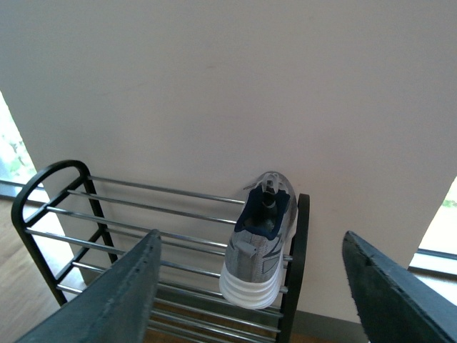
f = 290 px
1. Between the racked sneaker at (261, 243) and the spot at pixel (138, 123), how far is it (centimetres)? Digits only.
36.4
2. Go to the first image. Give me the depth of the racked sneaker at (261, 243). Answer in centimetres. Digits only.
33.7
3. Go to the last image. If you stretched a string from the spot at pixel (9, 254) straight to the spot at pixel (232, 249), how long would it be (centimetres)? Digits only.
137.4
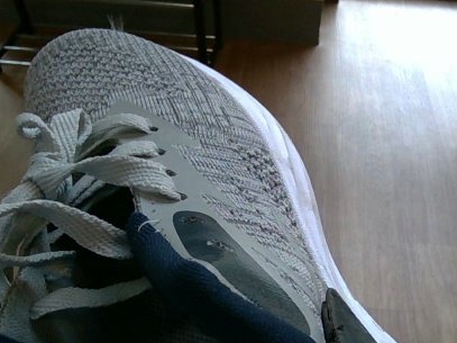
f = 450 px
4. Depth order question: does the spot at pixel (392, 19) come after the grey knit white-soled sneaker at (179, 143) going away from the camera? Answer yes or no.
Yes.
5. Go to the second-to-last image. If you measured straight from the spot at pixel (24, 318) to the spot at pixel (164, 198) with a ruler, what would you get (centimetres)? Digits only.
87.2
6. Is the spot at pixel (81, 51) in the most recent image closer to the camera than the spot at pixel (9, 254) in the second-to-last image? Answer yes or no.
Yes.
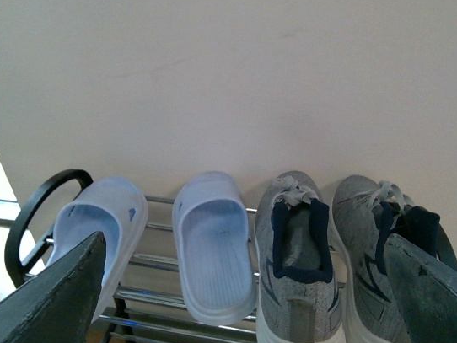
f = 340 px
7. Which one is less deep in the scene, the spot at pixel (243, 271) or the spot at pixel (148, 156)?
spot at pixel (243, 271)
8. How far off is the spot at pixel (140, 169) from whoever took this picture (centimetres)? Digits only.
56.4
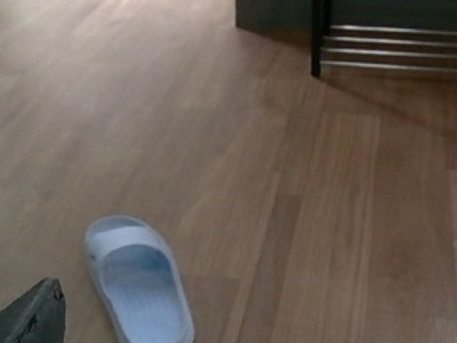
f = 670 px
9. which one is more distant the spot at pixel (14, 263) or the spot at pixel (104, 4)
spot at pixel (104, 4)
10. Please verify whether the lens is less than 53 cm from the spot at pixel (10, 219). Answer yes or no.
No.
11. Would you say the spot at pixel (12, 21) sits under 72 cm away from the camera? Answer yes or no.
No.
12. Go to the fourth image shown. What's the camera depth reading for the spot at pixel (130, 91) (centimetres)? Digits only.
125.7
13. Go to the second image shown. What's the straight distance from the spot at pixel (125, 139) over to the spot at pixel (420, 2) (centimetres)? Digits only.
149.7
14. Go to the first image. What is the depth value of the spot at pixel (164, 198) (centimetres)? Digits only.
64.6
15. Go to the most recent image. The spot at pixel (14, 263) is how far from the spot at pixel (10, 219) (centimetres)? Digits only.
9.3
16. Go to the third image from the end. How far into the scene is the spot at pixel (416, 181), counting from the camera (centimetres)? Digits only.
81.3
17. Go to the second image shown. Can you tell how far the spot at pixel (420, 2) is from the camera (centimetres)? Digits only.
138.9
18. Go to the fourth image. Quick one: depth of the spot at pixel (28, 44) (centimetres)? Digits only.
144.4
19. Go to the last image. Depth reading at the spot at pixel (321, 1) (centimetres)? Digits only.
136.6
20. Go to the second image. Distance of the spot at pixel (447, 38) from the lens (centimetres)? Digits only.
121.9
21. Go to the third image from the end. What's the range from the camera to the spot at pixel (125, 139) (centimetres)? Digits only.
14.1
